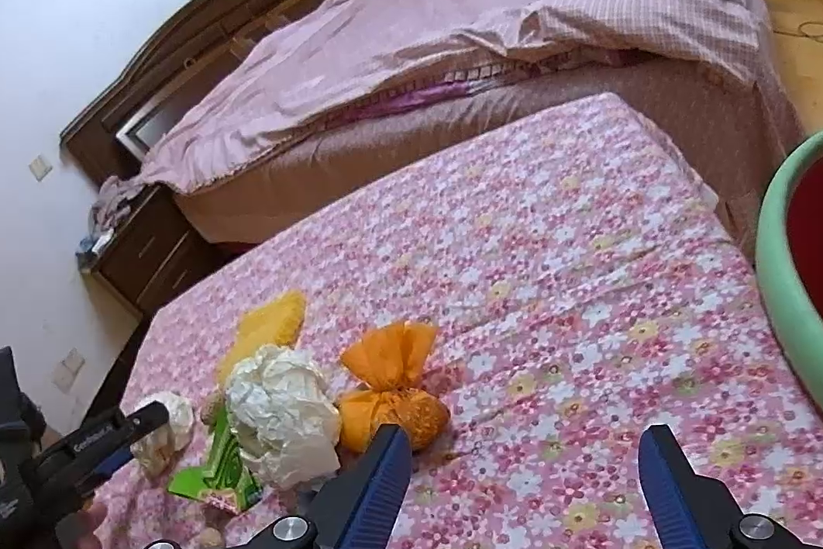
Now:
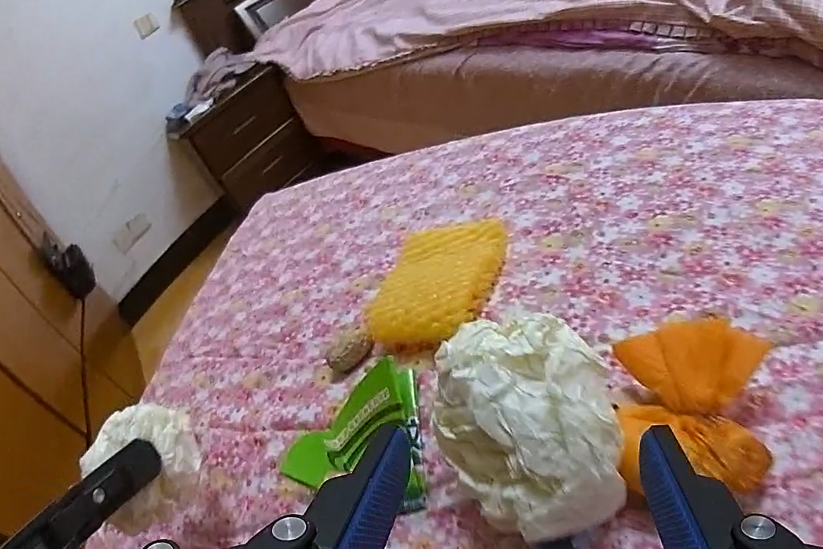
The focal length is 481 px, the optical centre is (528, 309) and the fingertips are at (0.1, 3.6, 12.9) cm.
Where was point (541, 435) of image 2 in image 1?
[266, 415]
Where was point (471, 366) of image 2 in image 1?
[232, 385]
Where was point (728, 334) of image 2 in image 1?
[410, 328]
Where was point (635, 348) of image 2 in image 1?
[351, 355]
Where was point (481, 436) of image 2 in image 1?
[244, 425]
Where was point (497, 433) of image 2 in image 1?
[247, 421]
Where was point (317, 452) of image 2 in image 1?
[195, 480]
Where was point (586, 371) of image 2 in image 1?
[295, 373]
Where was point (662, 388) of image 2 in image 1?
[367, 377]
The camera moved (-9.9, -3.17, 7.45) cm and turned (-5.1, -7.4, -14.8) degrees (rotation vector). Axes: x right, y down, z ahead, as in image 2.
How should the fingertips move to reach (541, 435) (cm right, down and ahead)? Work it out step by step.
Same point in image 1: (266, 415)
Lens distortion: too large to triangulate
Estimated depth ≈ 12.4 cm
Right of the camera = (x - centre x) · depth / focal length = (541 - 528) · 12.4 / 481 = 0.3 cm
Down from the camera = (y - centre y) · depth / focal length = (435 - 309) · 12.4 / 481 = 3.2 cm
Offset = (right, down, depth) - fingertips = (0.3, 3.2, 12.4) - (0.1, 3.6, 12.9) = (0.2, -0.4, -0.5) cm
Would closing now pinch that exact spot? yes
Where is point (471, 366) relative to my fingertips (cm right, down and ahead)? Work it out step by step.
Same point in image 1: (232, 385)
Lens distortion: too large to triangulate
Estimated depth ≈ 13.6 cm
Right of the camera = (x - centre x) · depth / focal length = (471 - 528) · 13.6 / 481 = -1.6 cm
Down from the camera = (y - centre y) · depth / focal length = (366 - 309) · 13.6 / 481 = 1.6 cm
Offset = (right, down, depth) - fingertips = (-1.6, 1.6, 13.6) - (0.1, 3.6, 12.9) = (-1.7, -2.0, 0.7) cm
Would closing now pinch that exact spot? maybe
